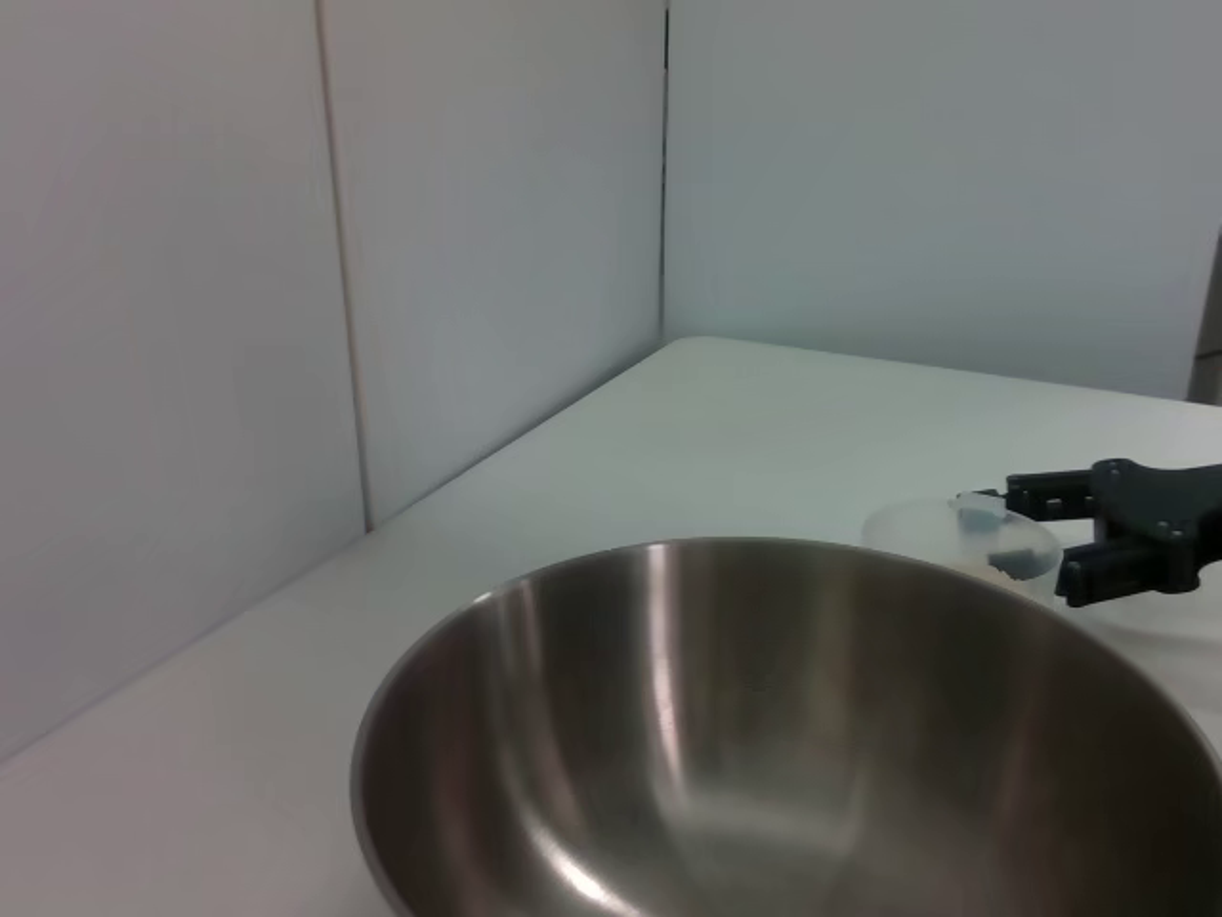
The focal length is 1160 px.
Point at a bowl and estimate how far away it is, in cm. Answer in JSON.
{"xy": [800, 744], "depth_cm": 41.0}
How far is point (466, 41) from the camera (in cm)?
61.6
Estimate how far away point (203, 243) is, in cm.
47.5
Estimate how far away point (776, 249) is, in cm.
88.1
